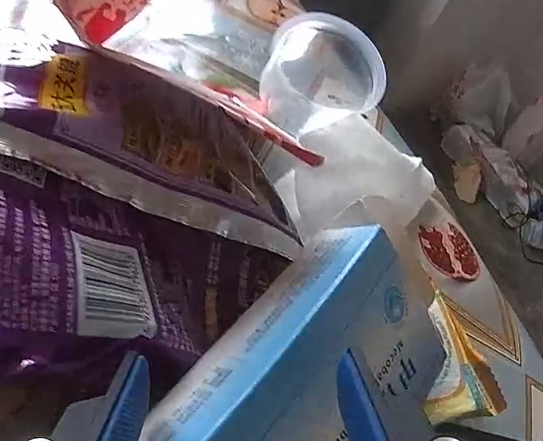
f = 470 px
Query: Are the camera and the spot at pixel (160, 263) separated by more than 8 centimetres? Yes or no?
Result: Yes.
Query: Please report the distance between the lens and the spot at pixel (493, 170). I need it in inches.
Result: About 54.1 inches.
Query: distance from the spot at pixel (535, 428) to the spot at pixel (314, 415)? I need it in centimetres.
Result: About 20.5 centimetres.
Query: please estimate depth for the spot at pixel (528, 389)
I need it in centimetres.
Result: About 25.7 centimetres.
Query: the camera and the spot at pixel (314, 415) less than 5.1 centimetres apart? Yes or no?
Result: No.
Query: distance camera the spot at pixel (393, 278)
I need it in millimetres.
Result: About 166 millimetres.
